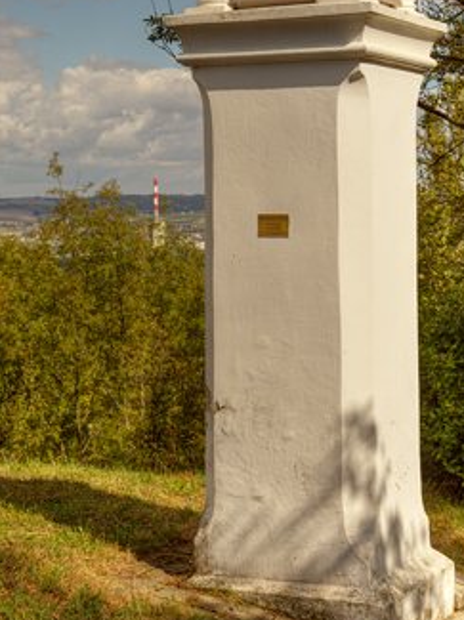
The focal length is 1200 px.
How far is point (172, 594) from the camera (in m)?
6.117
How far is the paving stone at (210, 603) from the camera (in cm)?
606.2
